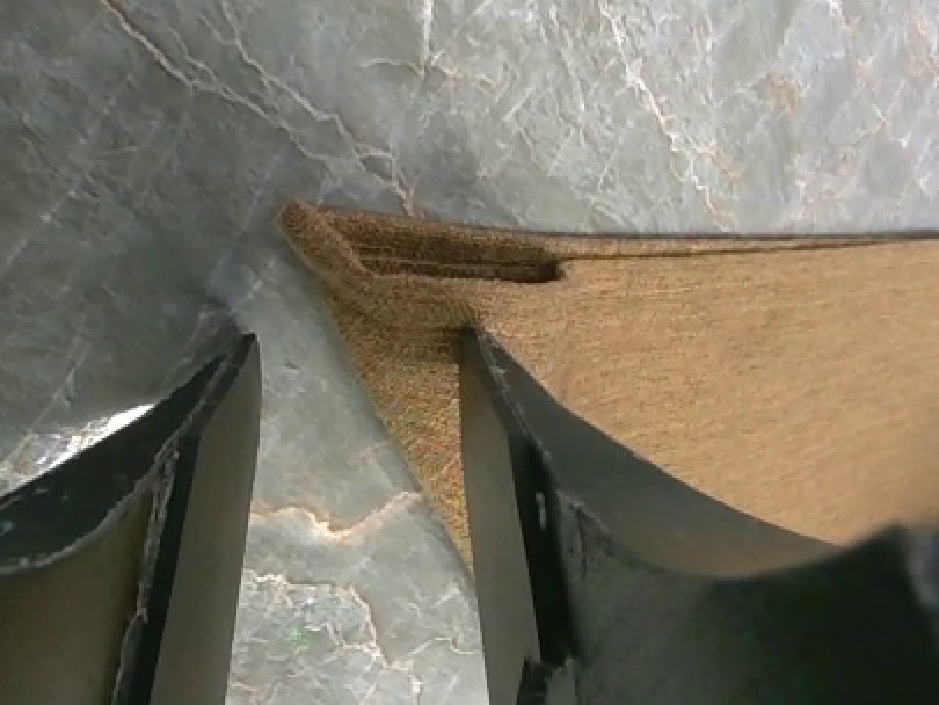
Query: Estimate the distance from the camera to the brown napkin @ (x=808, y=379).
a. 0.612 m b. 0.147 m c. 0.072 m d. 0.300 m
Result: d.
Query: Looking at the image, is the brown napkin situated on the gripper's left or right?
a. left b. right
Result: b.
